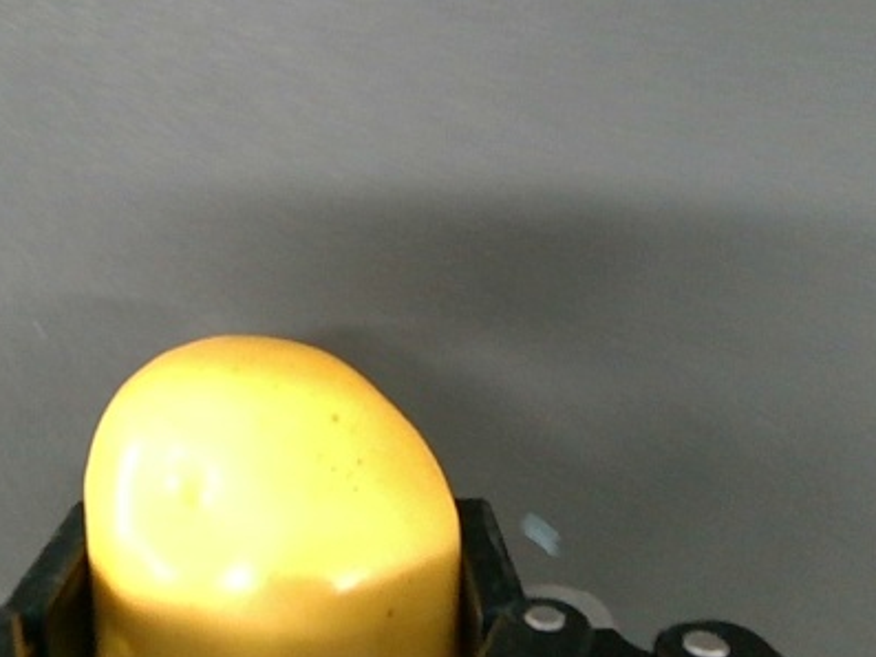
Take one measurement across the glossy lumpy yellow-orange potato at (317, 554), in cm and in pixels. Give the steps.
True size ≈ 5.5 cm
Endpoints: (89, 554), (457, 554)
Apparent size = 457 - 89 = 368 px
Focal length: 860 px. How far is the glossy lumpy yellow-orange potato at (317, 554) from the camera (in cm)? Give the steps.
Depth = focal length · true size / apparent size = 860 · 5.5 / 368 = 12.9 cm
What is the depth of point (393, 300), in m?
0.188
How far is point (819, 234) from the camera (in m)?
0.181
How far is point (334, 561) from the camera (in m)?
0.118
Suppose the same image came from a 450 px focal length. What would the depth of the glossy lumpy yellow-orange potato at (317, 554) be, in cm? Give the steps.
Depth = focal length · true size / apparent size = 450 · 5.5 / 368 = 6.7 cm
